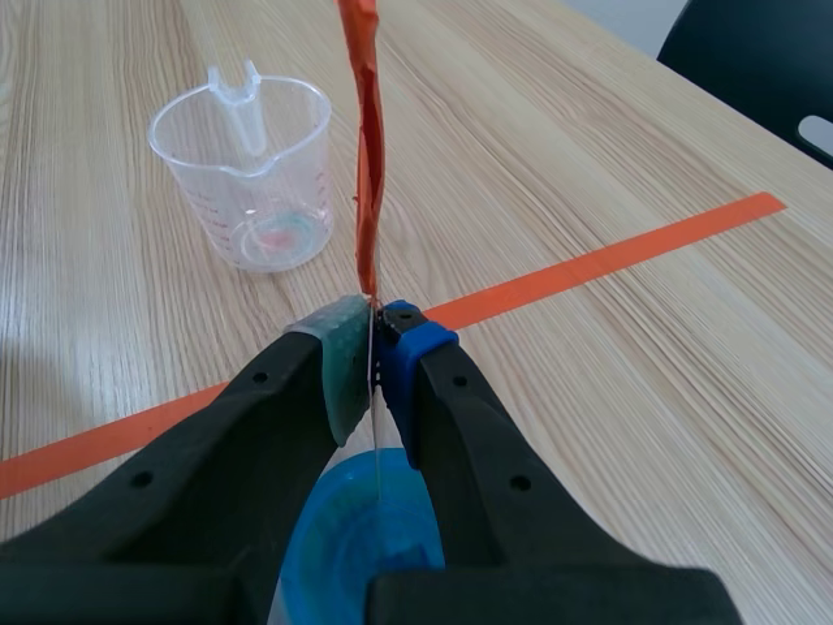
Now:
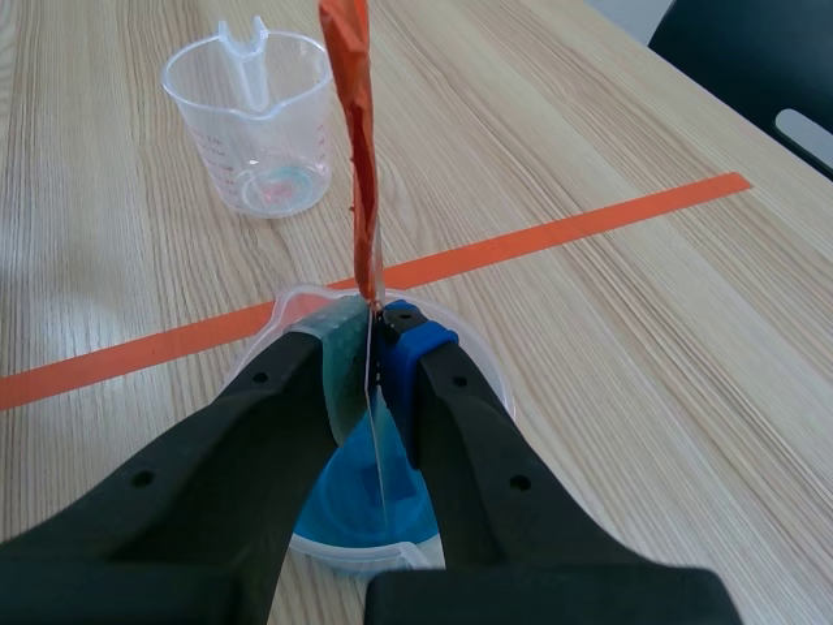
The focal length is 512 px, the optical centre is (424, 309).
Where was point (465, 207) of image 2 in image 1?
[477, 248]
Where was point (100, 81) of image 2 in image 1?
[96, 133]
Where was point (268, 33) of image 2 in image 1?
[261, 78]
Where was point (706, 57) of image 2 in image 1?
[719, 67]
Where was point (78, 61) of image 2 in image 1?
[74, 114]
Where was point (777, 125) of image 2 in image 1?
[801, 134]
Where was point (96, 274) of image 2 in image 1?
[90, 342]
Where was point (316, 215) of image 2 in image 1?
[320, 265]
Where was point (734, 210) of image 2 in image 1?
[769, 234]
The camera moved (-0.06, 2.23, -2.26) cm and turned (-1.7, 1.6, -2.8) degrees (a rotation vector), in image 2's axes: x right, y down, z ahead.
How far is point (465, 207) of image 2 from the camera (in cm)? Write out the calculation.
Match in image 1: (477, 248)
Lens distortion: small
With the camera's turn undone = (477, 248) rotated by (1.7, -1.6, 2.8) degrees = (466, 235)
Disparity in y = 235 − 207 = 28 px
Pixels from centre = 235 − 309 = -74 px
Depth = (focal length × move down − pixels from centre × move ahead) ÷ disparity = (512 × 2.23 − (-74) × (-2.26)) ÷ 28 = (1141.76 − 167.24) ÷ 28 = 974.52 ÷ 28 = 34.8 cm
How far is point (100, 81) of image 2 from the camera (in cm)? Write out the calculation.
Match in image 1: (96, 133)
Lens distortion: small
With the camera's turn undone = (96, 133) rotated by (1.7, -1.6, 2.8) degrees = (81, 96)
Disparity in x = 81 − 100 = -19 px
Pixels from centre = 81 − 424 = -343 px
Depth = (focal length × move right − pixels from centre × move ahead) ÷ disparity = (512 × (-0.06) − (-343) × (-2.26)) ÷ (-19) = (-30.72 − 775.18) ÷ (-19) = -805.9 ÷ (-19) = 42.4 cm
